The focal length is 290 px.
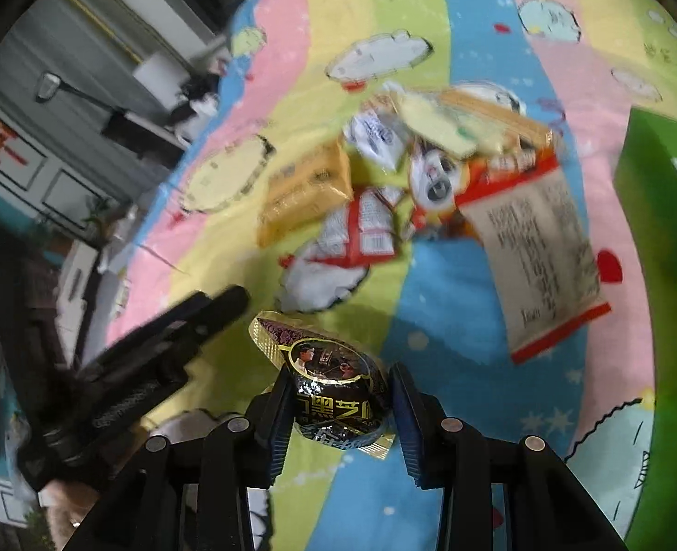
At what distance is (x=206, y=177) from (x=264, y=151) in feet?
0.324

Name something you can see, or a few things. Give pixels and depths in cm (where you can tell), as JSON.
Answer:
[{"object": "black sachet", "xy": [333, 388], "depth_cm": 9.9}, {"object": "bed", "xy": [440, 313], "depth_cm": 15.7}, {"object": "green box", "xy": [663, 239]}]

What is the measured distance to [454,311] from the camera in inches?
6.05

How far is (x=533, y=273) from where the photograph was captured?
11.7 cm

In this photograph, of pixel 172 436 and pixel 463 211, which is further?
pixel 172 436

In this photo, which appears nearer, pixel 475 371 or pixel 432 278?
pixel 475 371

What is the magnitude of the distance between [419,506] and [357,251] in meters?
0.157

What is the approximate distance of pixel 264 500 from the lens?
0.460ft

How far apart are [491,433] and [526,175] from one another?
0.443ft

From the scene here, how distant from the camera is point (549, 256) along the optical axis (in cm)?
11.4

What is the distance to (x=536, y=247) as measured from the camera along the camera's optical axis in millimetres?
117

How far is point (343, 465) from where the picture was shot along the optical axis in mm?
136

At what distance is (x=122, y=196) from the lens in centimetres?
172.9

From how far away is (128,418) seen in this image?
8.2cm

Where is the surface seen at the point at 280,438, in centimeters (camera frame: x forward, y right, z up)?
(7.6, -1.8, -5.0)

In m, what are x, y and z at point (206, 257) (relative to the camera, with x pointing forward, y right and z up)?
(0.275, -0.137, 0.021)

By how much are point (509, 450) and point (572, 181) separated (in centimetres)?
19.1

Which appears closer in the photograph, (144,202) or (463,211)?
(463,211)
